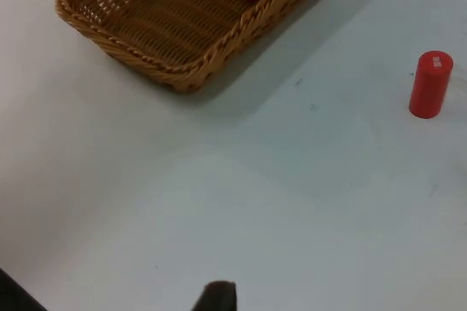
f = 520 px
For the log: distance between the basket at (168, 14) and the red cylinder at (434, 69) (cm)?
31.0 centimetres.

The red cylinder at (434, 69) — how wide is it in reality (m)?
0.027 metres.

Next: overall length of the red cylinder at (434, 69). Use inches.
2.5 inches.

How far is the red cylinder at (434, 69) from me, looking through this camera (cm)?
45.3 centimetres.

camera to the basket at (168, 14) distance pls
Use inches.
23.8 inches.

